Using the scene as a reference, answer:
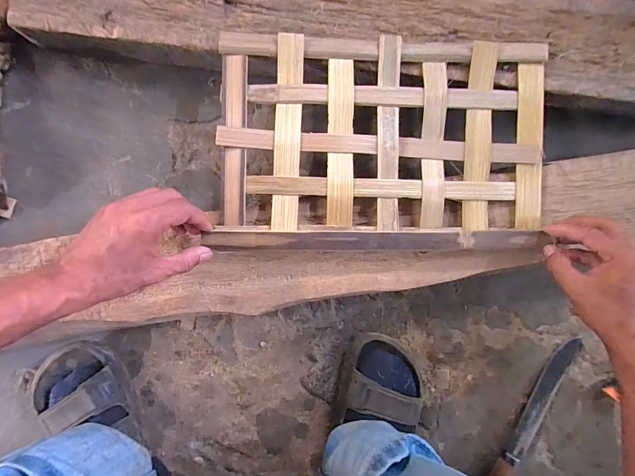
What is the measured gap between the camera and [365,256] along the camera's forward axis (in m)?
0.39

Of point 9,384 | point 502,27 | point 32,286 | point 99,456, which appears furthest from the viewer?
point 9,384

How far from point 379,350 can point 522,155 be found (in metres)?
0.28

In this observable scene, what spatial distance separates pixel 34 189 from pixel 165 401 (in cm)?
31.1

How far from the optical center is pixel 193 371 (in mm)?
439

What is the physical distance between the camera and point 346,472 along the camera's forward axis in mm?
316

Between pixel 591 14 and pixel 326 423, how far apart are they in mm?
586

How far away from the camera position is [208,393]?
0.44m

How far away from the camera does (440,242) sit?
0.36 meters

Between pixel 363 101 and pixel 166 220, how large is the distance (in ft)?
0.77

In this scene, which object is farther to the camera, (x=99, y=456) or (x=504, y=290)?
(x=504, y=290)

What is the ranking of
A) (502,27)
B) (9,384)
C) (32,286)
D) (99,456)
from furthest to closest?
(9,384) → (502,27) → (99,456) → (32,286)

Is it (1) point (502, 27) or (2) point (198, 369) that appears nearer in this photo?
(1) point (502, 27)

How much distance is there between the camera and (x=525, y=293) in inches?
17.62

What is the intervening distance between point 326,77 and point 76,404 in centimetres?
46.1

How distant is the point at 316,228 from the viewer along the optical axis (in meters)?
0.36

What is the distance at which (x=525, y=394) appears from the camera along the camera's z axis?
46.1cm

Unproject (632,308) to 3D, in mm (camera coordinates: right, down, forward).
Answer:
(284, 63, 301)

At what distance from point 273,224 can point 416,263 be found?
6.70 inches

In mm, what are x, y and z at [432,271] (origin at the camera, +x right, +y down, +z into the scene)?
(134, 39, 387)

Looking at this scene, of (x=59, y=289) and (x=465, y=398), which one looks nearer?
(x=59, y=289)

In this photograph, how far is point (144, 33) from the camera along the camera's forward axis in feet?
1.16

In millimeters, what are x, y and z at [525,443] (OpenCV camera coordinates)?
(286, 283, 460)
